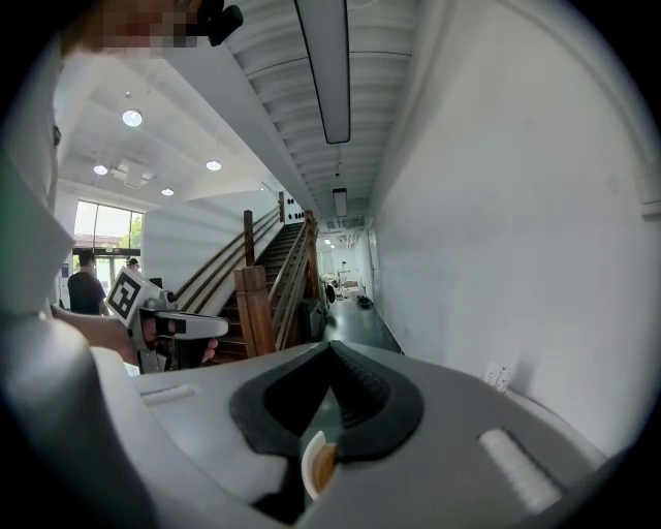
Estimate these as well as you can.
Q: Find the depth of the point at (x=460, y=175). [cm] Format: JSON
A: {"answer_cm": 58.6}
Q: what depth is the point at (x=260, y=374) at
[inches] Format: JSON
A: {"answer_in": 2.3}
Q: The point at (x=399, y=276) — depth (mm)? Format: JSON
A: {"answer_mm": 1825}
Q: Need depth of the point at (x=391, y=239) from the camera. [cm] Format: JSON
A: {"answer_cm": 198.1}
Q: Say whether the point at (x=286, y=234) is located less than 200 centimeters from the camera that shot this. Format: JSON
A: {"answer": false}
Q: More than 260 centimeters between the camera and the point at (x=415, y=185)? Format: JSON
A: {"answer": false}
